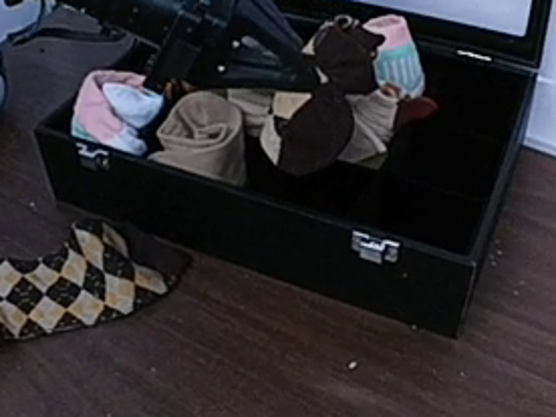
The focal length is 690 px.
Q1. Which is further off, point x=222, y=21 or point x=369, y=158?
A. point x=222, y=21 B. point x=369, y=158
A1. B

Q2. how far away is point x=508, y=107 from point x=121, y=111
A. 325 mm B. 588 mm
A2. A

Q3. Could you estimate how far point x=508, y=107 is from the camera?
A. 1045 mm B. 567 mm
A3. B

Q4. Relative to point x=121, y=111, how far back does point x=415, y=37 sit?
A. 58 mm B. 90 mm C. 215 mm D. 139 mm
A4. B

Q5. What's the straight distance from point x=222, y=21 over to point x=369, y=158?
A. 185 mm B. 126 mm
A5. A

